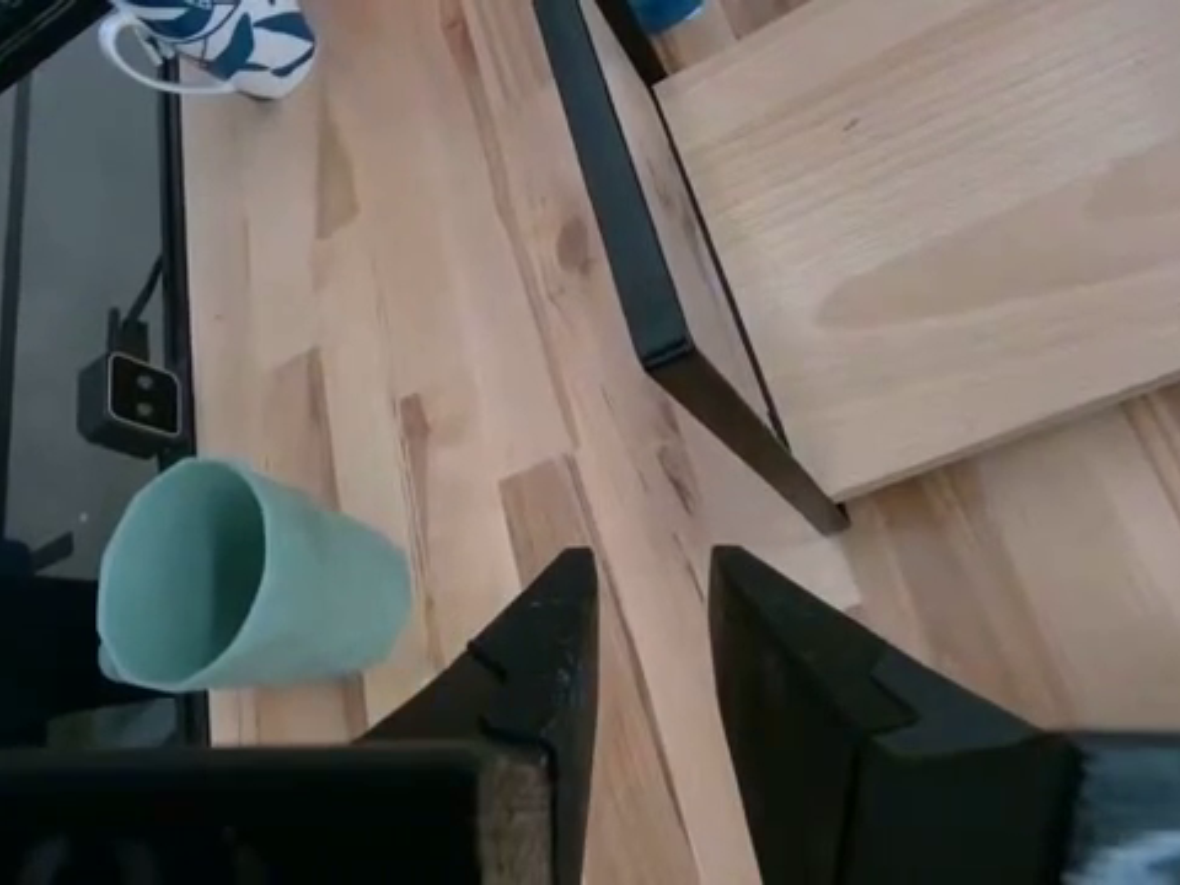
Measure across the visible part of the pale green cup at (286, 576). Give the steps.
Actual span ≈ 12.1 cm
Edge pixels: (102, 576), (406, 576)
Span in pixels = 406 − 102 = 304 px
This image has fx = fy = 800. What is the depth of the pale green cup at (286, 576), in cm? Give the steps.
Distance from the camera = focal length × actual span / span in pixels = 800 × 12.1 / 304 = 31.8 cm
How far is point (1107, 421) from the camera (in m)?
0.273
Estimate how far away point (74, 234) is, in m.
2.153
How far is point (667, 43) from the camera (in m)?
0.404
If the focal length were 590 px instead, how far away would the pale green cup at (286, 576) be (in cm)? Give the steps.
Distance from the camera = focal length × actual span / span in pixels = 590 × 12.1 / 304 = 23.5 cm
